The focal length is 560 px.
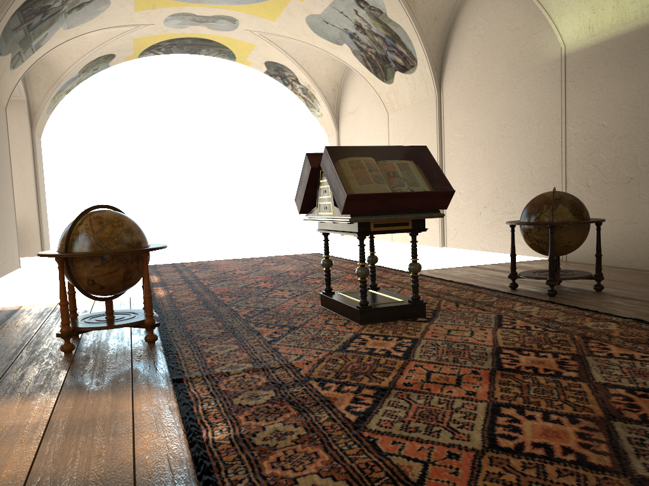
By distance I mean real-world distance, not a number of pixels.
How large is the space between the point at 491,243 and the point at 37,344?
10590mm

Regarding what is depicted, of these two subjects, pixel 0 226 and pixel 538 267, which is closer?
pixel 538 267

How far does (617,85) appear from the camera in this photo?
32.2ft

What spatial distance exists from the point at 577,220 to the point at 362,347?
13.0 ft

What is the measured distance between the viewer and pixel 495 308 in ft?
21.8

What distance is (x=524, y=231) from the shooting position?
7760mm

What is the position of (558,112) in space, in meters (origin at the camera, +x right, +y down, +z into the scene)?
(4.71, -2.84, 11.29)

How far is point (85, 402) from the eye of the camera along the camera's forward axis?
4023 mm

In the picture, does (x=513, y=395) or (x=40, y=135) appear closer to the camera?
(x=513, y=395)

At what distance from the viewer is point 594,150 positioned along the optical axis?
1039 centimetres

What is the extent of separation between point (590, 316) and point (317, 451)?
4.17 m

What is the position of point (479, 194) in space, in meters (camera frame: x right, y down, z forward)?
(3.87, -1.49, 14.03)

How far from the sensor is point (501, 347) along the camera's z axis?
4929 millimetres

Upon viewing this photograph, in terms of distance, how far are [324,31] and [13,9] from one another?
8.71 meters

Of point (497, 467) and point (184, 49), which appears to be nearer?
point (497, 467)

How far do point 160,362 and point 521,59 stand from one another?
1059cm

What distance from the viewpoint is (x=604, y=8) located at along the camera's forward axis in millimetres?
9796

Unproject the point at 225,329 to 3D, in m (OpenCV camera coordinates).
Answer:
(-1.08, 0.82, 6.15)

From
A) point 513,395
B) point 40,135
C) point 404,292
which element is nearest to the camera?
point 513,395

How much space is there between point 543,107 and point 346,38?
748 centimetres

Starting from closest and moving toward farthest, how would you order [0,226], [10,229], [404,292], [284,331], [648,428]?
1. [648,428]
2. [284,331]
3. [404,292]
4. [0,226]
5. [10,229]

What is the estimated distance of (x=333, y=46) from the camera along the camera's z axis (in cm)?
1795

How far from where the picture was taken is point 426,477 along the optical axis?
2.67m
